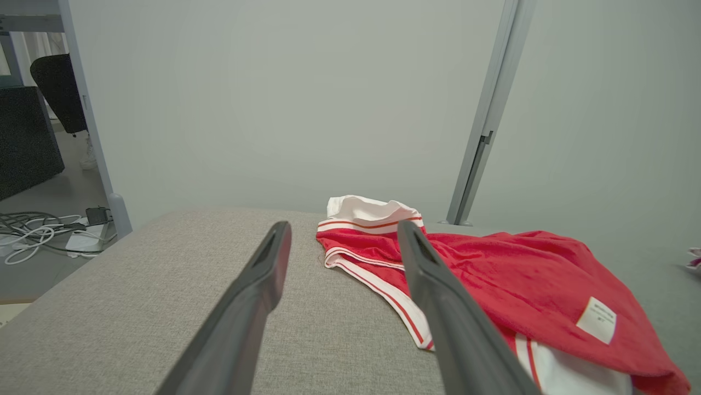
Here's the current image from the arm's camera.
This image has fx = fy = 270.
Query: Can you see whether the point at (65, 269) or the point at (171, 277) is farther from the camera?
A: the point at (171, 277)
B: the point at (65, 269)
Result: B
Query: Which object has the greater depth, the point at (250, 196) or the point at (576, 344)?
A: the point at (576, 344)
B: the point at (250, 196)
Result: B
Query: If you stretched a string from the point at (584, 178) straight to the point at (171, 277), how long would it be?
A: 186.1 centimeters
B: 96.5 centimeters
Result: B
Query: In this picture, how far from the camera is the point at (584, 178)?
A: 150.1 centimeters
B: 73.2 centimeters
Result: B
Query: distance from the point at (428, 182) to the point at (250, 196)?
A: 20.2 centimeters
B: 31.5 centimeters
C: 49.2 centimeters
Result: C
